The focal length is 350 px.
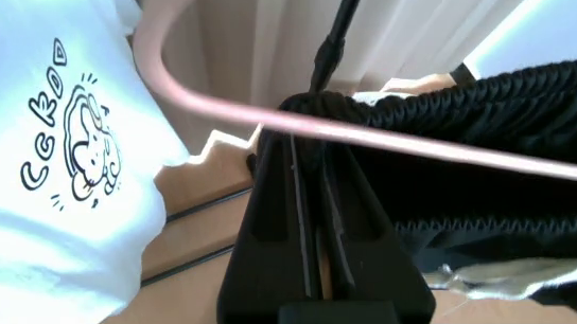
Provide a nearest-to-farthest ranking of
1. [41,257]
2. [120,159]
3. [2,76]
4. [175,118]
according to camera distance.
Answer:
1. [2,76]
2. [41,257]
3. [120,159]
4. [175,118]

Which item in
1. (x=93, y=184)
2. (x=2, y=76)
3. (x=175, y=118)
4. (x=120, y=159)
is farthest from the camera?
(x=175, y=118)

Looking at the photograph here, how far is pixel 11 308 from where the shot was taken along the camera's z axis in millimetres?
275

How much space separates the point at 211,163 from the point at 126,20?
0.702 metres

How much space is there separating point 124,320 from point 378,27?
43.13 inches

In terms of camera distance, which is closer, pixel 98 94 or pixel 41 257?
pixel 41 257

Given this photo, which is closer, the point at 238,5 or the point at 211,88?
the point at 238,5

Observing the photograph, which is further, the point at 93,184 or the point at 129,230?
the point at 129,230

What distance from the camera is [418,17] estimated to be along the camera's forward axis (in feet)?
3.127

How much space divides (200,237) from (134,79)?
673mm

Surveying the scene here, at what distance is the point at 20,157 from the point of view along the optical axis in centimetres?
31.7

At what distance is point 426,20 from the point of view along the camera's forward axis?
98.3cm

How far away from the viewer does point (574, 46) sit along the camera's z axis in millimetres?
1040

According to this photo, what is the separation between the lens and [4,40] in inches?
11.37

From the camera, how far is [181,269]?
1.066 meters

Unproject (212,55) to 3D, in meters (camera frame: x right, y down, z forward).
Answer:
(-0.178, -0.252, 0.803)

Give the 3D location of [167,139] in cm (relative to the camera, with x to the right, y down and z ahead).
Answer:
(-25.8, -5.0, 73.1)

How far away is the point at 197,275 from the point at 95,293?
69.1 centimetres

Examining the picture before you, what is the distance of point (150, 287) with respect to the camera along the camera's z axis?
40.99 inches

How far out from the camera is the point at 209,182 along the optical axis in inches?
45.94

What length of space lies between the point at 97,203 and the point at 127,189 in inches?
4.12

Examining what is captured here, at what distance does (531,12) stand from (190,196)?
1267mm

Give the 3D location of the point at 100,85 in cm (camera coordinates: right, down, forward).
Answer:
(-27.5, -11.3, 49.4)
